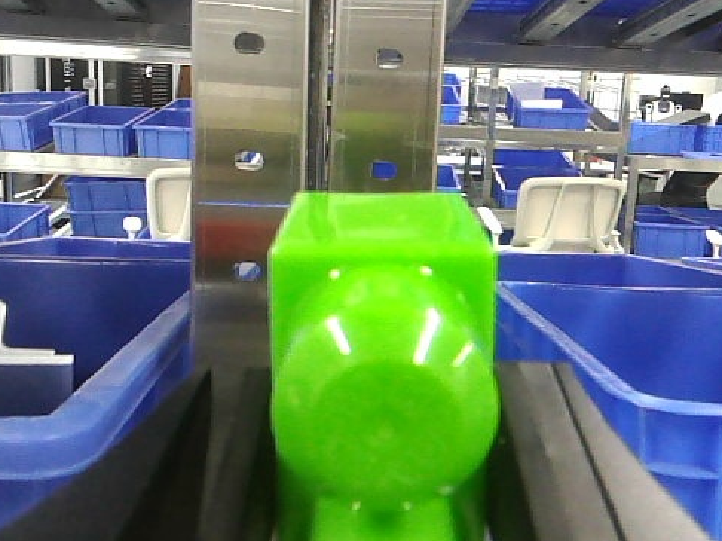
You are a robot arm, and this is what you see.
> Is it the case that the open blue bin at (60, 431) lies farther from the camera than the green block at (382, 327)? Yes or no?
Yes
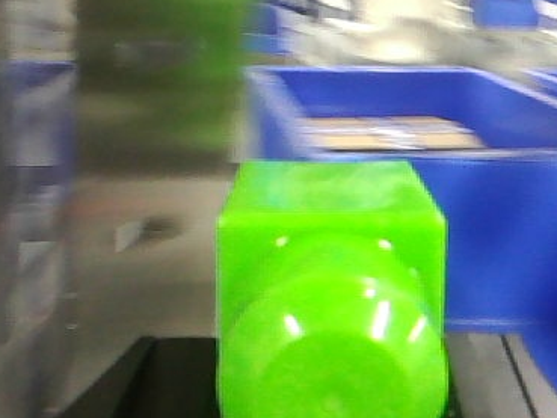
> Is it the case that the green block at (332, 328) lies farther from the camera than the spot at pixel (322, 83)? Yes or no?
No
